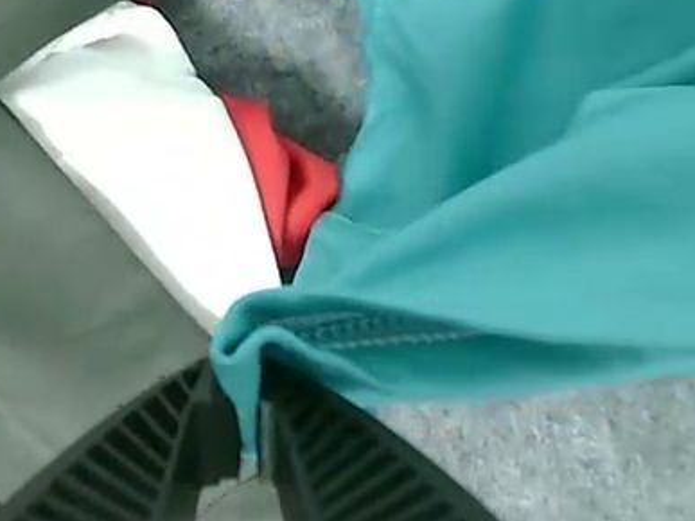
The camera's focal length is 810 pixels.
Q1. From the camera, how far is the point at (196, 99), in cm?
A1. approximately 16.6 cm

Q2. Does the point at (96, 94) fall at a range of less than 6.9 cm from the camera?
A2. no

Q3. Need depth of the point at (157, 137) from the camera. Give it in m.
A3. approximately 0.164 m

